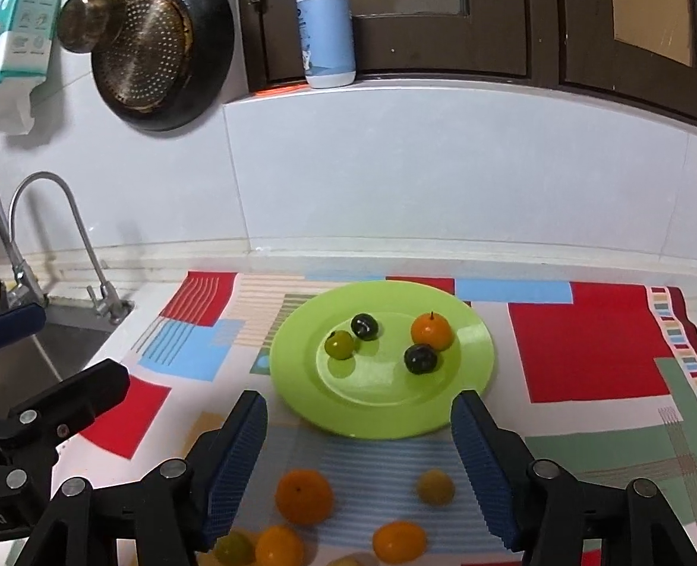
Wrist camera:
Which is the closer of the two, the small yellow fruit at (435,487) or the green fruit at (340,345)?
small yellow fruit
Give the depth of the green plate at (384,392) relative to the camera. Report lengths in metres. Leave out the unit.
0.322
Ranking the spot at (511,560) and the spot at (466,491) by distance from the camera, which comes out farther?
spot at (466,491)
